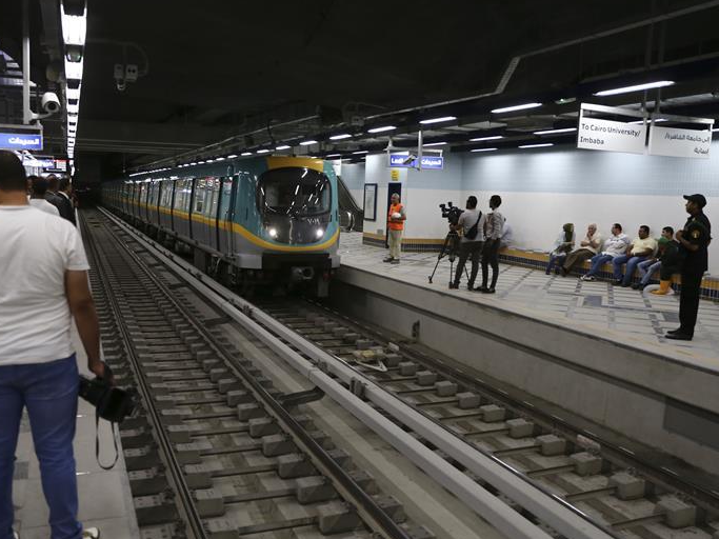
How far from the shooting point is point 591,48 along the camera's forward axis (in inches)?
405

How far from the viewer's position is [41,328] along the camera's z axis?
257 cm

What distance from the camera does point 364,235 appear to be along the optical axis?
2122 centimetres

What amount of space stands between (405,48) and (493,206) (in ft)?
9.45

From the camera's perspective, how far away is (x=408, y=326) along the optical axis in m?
11.3

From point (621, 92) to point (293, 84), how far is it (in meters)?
6.87

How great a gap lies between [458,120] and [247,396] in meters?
7.13

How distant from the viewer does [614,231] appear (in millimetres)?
13808

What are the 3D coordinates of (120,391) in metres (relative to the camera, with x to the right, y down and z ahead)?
(-1.14, 0.58, 2.95)

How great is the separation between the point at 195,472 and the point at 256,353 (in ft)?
12.2

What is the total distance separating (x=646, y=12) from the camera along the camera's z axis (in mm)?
8379

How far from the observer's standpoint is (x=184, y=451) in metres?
4.71

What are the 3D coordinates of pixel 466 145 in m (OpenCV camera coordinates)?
(2.95, -3.41, 17.86)

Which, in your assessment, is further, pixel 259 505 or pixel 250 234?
pixel 250 234

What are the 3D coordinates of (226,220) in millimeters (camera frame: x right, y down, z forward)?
(-2476, -910, 11755)

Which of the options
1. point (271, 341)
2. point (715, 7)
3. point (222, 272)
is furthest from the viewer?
point (222, 272)

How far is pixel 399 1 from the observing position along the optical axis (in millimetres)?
8640

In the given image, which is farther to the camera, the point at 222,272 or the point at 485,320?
the point at 222,272

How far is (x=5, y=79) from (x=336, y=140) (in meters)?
9.56

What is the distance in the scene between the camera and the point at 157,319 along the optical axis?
32.1ft

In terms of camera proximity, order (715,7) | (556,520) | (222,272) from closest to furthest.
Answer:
(556,520)
(715,7)
(222,272)

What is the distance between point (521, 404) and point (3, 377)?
17.1ft

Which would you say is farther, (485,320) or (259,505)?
(485,320)
